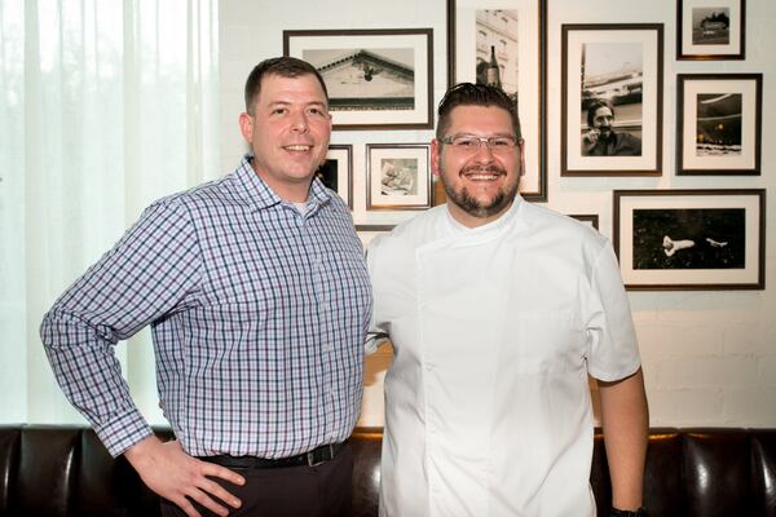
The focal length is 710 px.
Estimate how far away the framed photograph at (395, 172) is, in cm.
270.1
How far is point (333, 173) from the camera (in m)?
2.701
